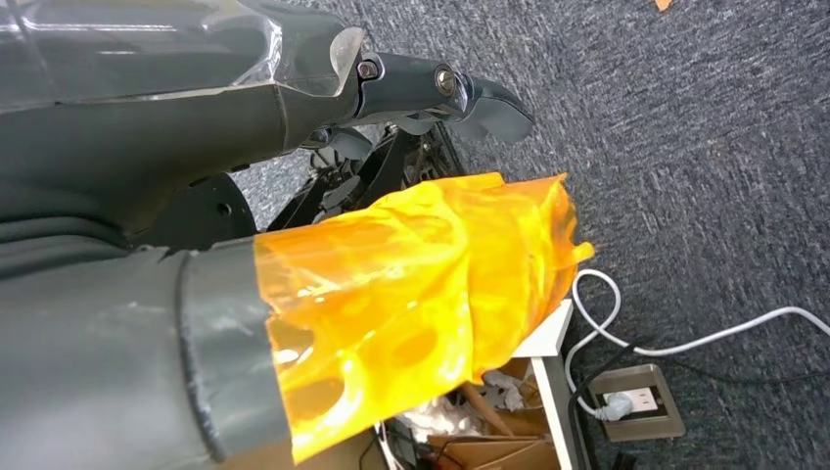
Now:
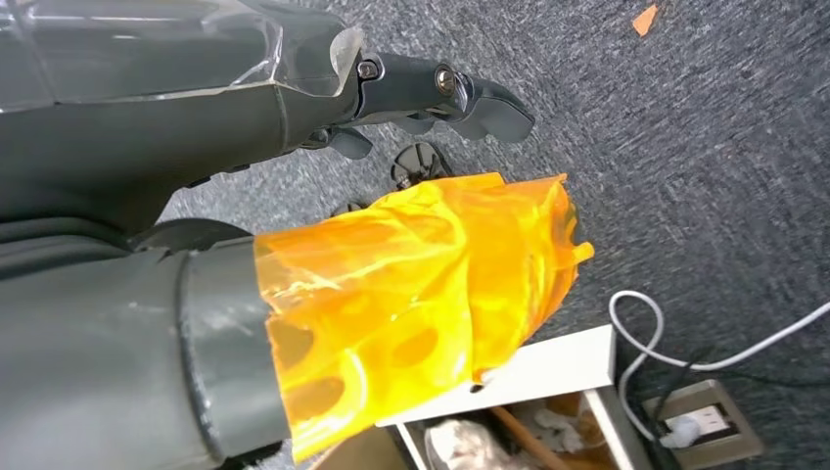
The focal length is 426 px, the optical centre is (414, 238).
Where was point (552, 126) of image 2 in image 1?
[551, 93]
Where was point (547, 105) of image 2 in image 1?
[550, 69]
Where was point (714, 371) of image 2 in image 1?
[656, 357]
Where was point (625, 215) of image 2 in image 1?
[606, 196]
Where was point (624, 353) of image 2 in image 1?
[578, 329]
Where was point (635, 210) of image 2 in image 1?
[616, 192]
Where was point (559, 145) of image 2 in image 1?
[554, 113]
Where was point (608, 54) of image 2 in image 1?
[622, 25]
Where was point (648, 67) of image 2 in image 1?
[660, 46]
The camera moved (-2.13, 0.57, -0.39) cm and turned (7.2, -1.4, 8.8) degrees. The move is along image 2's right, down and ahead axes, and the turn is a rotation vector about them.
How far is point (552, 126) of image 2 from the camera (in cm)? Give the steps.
Match in image 1: (551, 93)
Lens distortion: small
Without the rotation = (551, 93) rotated by (-7.2, 1.4, -8.8) degrees = (538, 130)
Disparity in x = 538 - 552 = -14 px
Pixels from centre = 538 - 414 = 124 px
Depth = (focal length * move right - pixels from centre * move ahead) / disparity = (426 * (-2.13) - 124 * (-0.39)) / (-14) = (-907.38 - (-48.36)) / (-14) = -859.02 / (-14) = 61.4 cm
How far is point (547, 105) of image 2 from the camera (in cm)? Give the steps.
Match in image 1: (550, 69)
Lens distortion: small
Without the rotation = (550, 69) rotated by (-7.2, 1.4, -8.8) degrees = (533, 109)
Disparity in x = 533 - 547 = -14 px
Pixels from centre = 533 - 414 = 119 px
Depth = (focal length * move right - pixels from centre * move ahead) / disparity = (426 * (-2.13) - 119 * (-0.39)) / (-14) = (-907.38 - (-46.41)) / (-14) = -860.97 / (-14) = 61.5 cm
